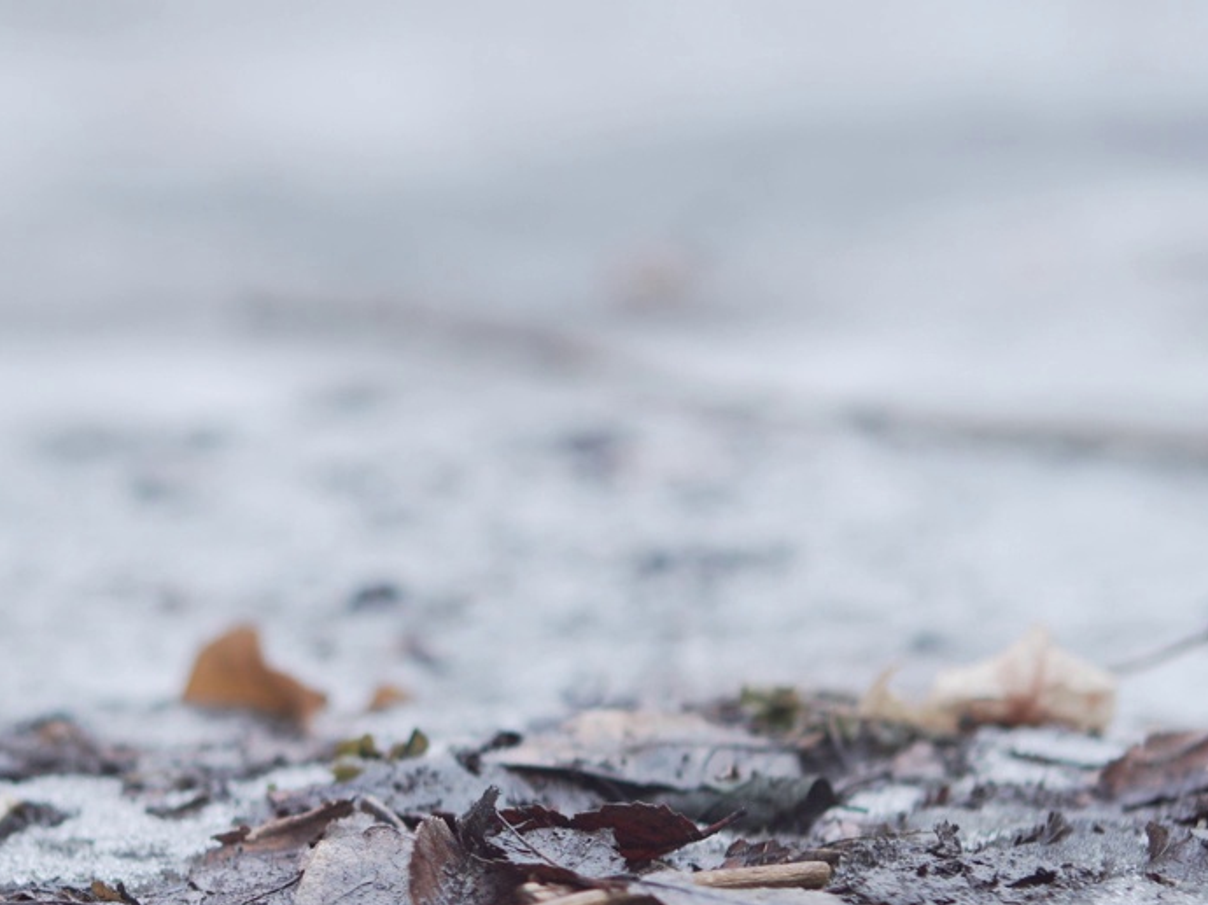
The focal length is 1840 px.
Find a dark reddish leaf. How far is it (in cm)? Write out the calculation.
Location: (643, 830)
Opposite edges: (573, 821), (718, 830)
Span in the image = √((718 − 573)² + (830 − 821)²) = 145 px
Physical span ≈ 1.7 cm
Depth = focal length × physical span / span in the image = 1840 × 1.7 / 145 = 21.6 cm
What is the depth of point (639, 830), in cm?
21.2
